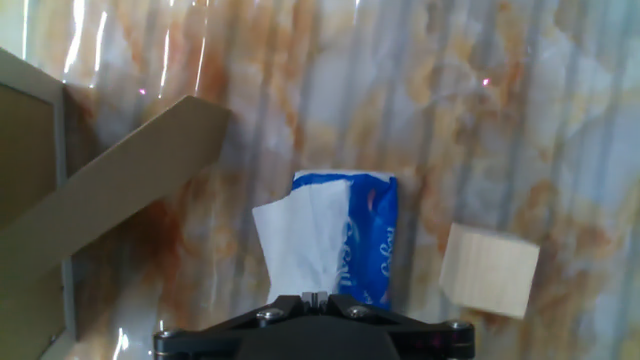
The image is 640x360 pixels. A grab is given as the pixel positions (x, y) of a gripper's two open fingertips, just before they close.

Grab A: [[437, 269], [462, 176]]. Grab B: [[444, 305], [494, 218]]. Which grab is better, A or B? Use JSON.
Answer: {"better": "B", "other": "finger_hits_object"}

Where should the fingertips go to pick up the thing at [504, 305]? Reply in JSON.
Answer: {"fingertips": [[471, 218], [498, 315]]}

